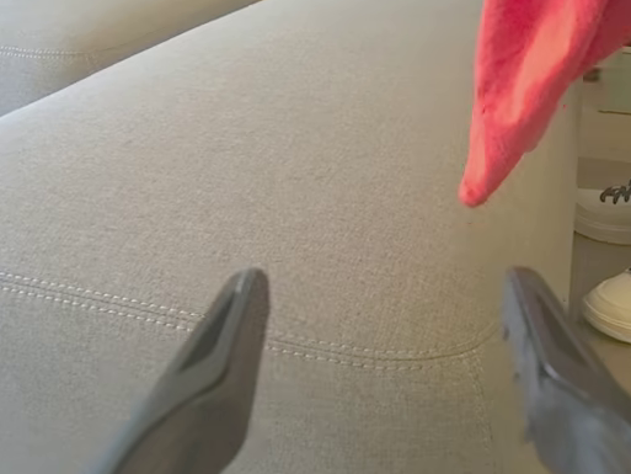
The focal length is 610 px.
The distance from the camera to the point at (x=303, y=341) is 0.351 meters.
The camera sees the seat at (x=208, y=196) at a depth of 0.434 meters.
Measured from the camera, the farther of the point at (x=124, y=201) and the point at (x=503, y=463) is the point at (x=124, y=201).
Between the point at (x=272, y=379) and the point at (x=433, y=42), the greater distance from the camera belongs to the point at (x=433, y=42).
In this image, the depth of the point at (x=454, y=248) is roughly 0.384 meters.
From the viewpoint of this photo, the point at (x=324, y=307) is 0.357 meters away.
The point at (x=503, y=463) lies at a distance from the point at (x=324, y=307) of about 0.143 meters.
